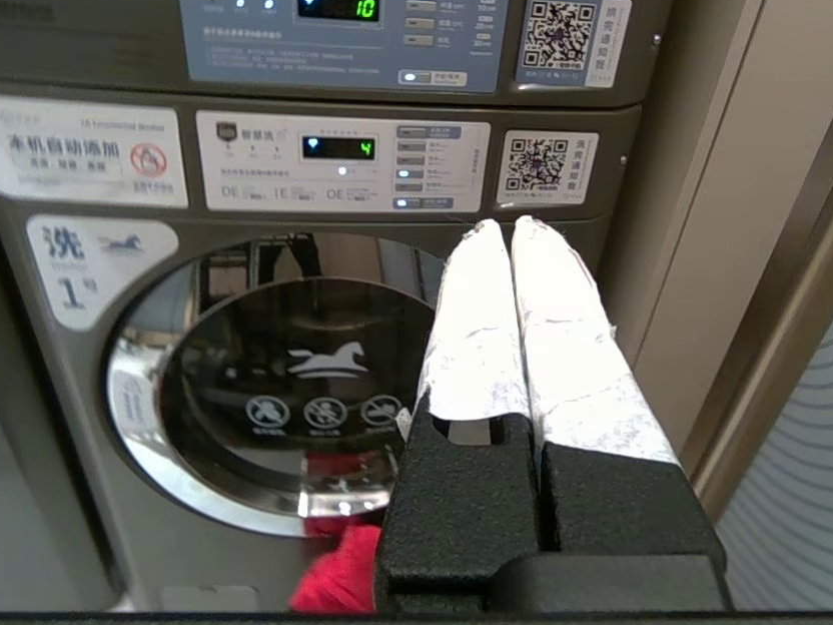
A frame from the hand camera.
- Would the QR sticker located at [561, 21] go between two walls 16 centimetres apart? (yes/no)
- yes
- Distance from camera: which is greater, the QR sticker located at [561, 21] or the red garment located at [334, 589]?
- the red garment
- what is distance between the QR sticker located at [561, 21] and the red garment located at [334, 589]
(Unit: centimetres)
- approx. 79.6 centimetres
